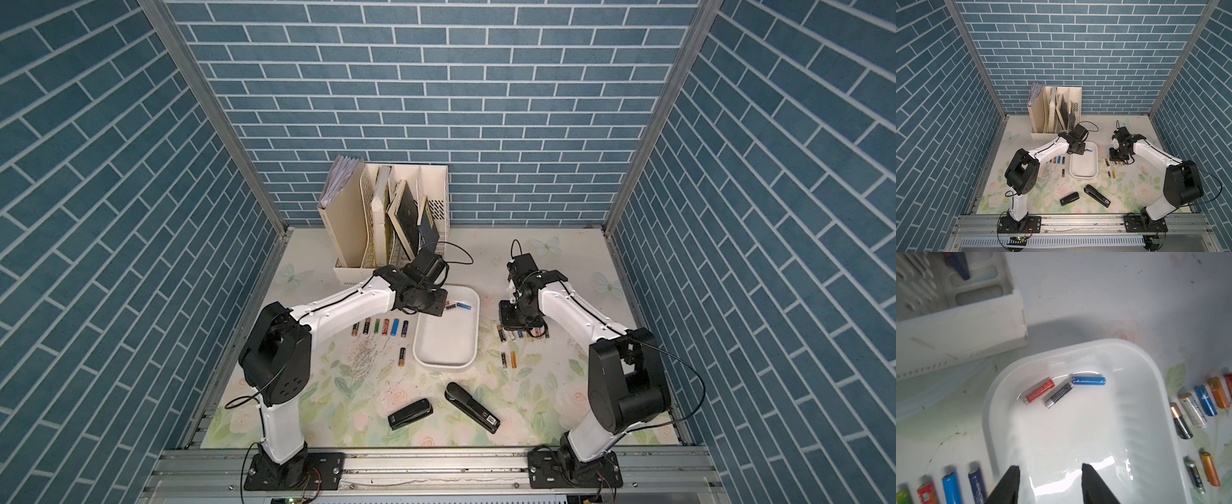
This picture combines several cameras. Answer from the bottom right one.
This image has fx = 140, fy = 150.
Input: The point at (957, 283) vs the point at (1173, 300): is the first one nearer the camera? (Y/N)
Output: Y.
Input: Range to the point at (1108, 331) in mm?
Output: Around 200 millimetres.
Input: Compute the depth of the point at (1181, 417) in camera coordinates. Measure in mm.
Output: Around 205 millimetres.
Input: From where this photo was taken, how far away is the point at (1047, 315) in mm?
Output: Around 185 millimetres.
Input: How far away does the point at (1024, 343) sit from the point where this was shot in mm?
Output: Around 169 millimetres.
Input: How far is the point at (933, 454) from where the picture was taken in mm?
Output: Around 150 millimetres.
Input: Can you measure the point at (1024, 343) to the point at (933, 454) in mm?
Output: Around 166 millimetres.
